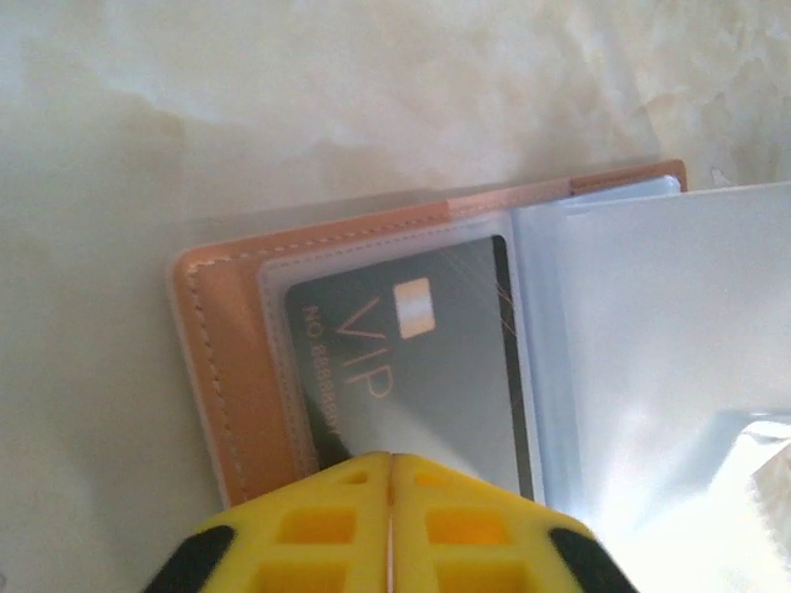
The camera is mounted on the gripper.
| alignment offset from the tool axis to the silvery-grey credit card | right 0.1 inches; up 0.8 inches |
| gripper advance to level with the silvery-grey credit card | 0.7 inches |
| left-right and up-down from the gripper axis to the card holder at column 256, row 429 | left 0.9 inches; up 0.6 inches |
